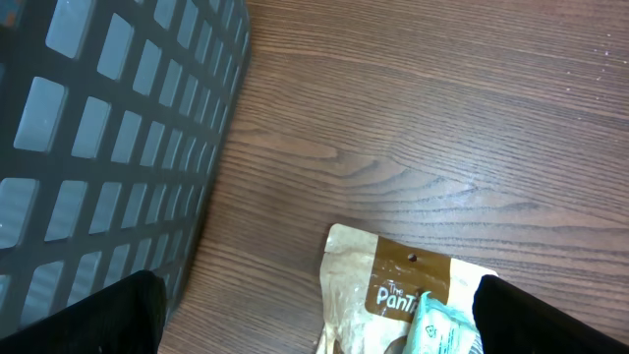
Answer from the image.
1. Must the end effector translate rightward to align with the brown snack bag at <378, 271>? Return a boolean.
true
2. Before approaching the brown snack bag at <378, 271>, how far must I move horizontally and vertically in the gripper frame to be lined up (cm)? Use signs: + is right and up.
5.4, -11.8
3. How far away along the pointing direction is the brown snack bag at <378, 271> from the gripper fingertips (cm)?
13.8
